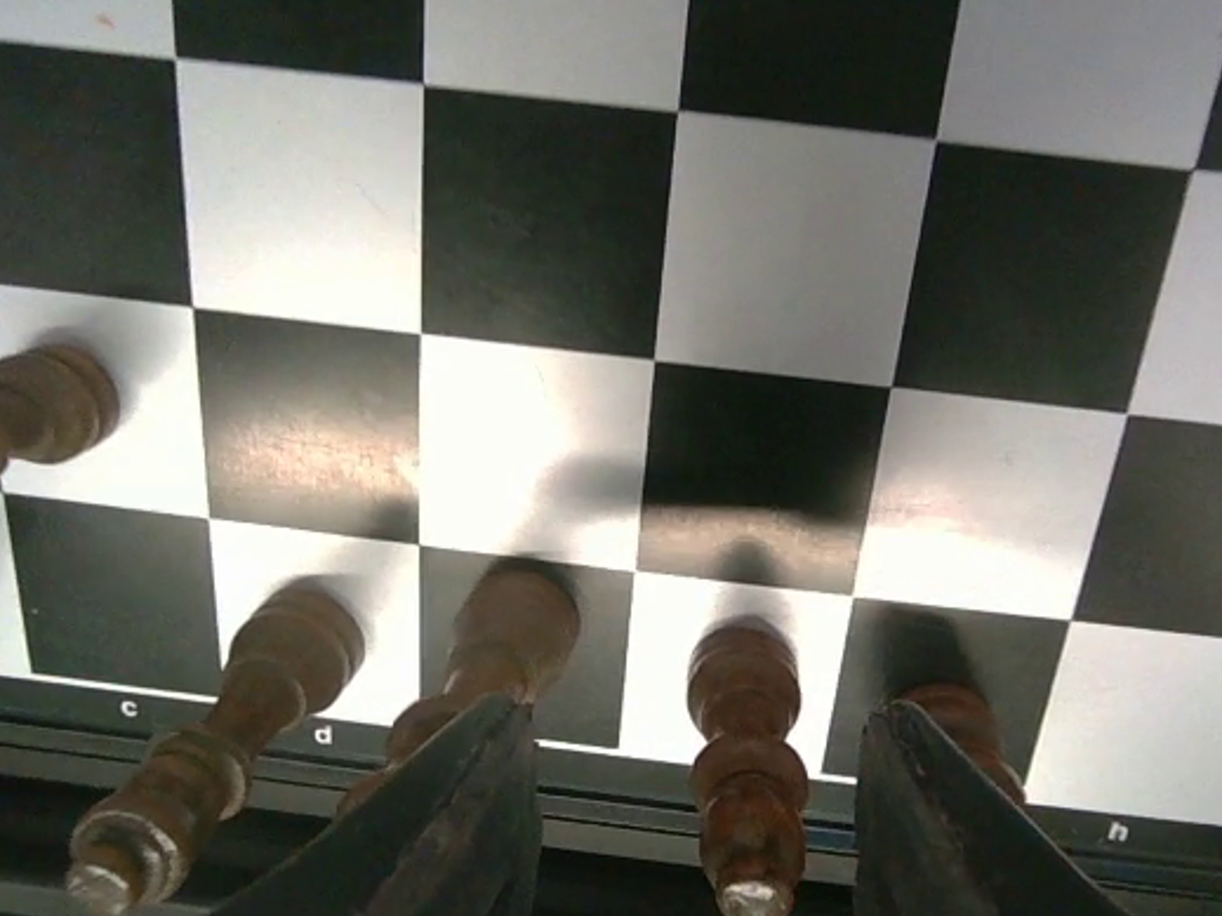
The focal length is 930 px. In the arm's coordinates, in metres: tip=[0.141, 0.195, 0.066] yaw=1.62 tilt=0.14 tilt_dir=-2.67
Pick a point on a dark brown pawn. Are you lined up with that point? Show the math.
Dark brown pawn: at (300, 651)
Going straight down, the gripper lands at: (723, 575)
Gap right in the image ≈ -0.059 m
Gap up in the image ≈ -0.009 m
Image right, in the arm's axes = (cos(yaw), sin(yaw)) = (cos(1.62), sin(1.62)) = (-0.049, 0.999)
Image up, in the arm's axes = (-sin(yaw), cos(yaw)) = (-0.999, -0.049)
Move = gap right × image right + gap up × image up = -0.059 × (-0.049, 0.999) + (-0.009) × (-0.999, -0.049) = (0.012, -0.058) m
New position = tip + move = (0.141, 0.195) + (0.012, -0.058) = (0.153, 0.137) m
Length of the move = √(0.012² + (-0.058)²) = 0.059 m
Lined up (within 0.02 m)? 0.059 ≥ 0.02, so no
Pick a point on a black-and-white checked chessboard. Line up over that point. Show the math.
Black-and-white checked chessboard: at (947, 239)
Going straight down, the gripper lands at: (723, 575)
Gap right in the image ≈ 0.027 m
Gap up in the image ≈ 0.048 m
Image right, in the arm's axes = (cos(yaw), sin(yaw)) = (cos(1.62), sin(1.62)) = (-0.049, 0.999)
Image up, in the arm's axes = (-sin(yaw), cos(yaw)) = (-0.999, -0.049)
Move = gap right × image right + gap up × image up = 0.027 × (-0.049, 0.999) + 0.048 × (-0.999, -0.049) = (-0.049, 0.025) m
New position = tip + move = (0.141, 0.195) + (-0.049, 0.025) = (0.092, 0.220) m
Length of the move = √((-0.049)² + 0.025²) = 0.055 m
Lined up before moving (within 0.02 m)? 0.055 ≥ 0.02, so no
